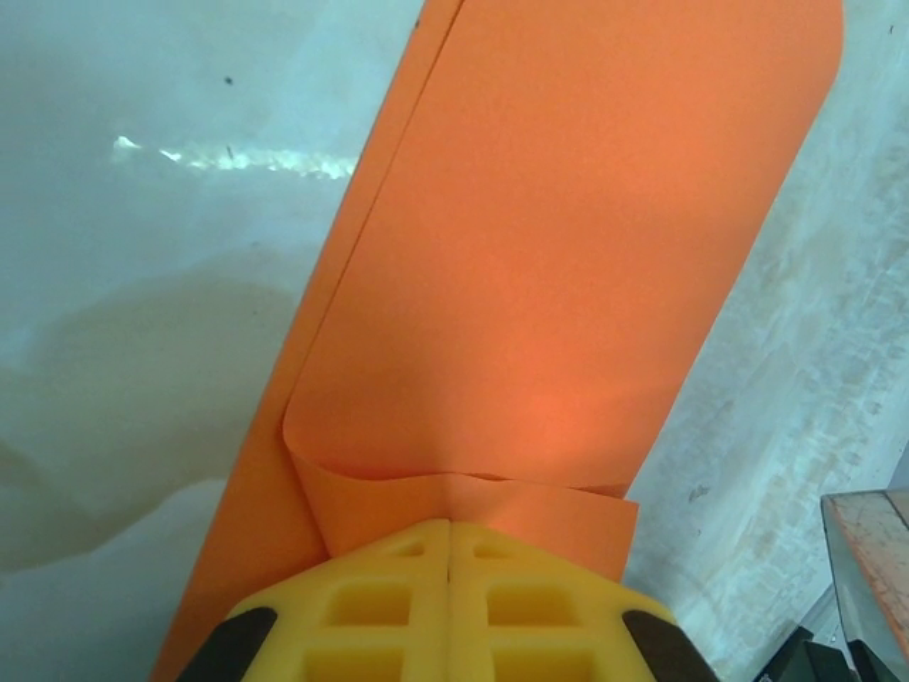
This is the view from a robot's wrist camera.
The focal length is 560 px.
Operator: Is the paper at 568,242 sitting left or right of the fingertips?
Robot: right
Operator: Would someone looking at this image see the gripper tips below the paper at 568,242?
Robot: yes
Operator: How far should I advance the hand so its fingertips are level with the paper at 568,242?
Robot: 1.7 centimeters
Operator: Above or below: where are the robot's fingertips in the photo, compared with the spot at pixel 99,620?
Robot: above
